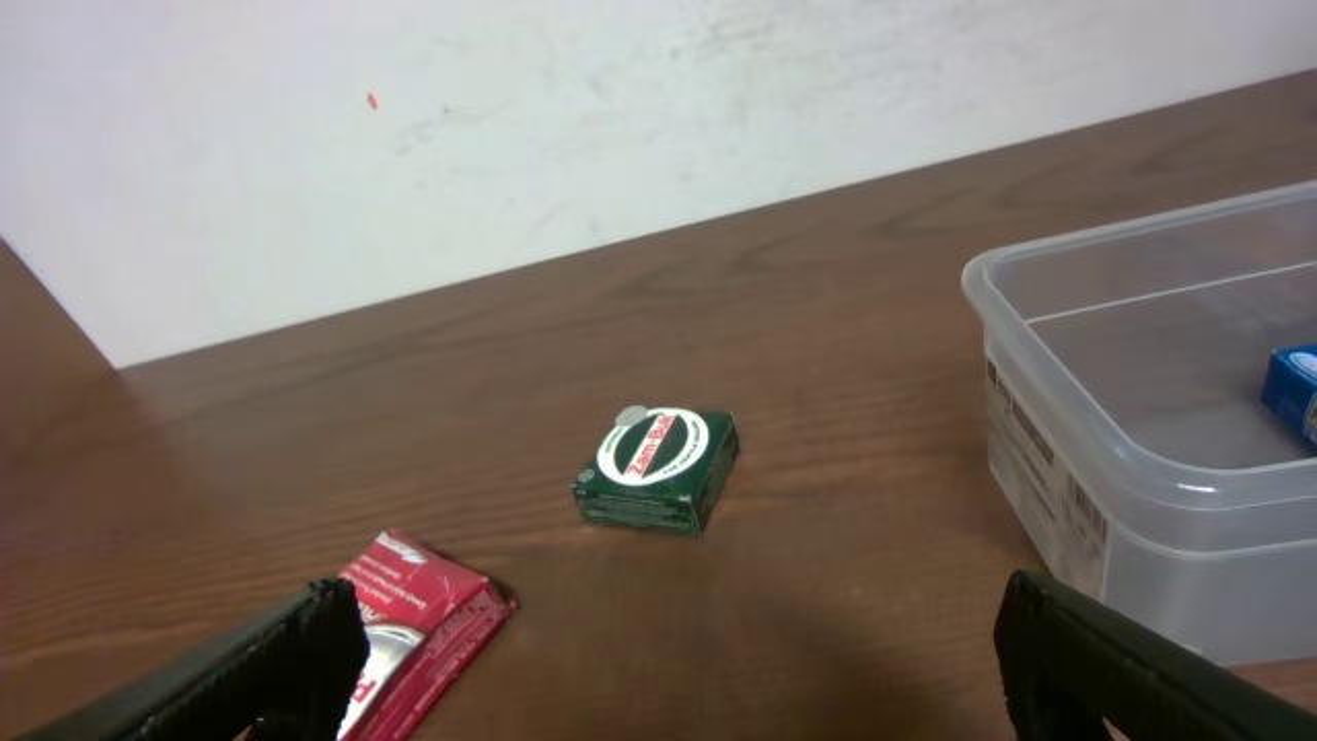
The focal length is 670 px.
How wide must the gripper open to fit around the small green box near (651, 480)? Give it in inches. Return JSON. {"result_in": 2.6}
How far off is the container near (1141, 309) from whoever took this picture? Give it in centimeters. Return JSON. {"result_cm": 27.1}
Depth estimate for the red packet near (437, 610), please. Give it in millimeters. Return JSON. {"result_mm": 268}
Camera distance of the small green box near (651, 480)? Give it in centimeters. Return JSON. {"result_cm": 31.1}
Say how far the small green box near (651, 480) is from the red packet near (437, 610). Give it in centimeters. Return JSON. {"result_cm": 10.6}
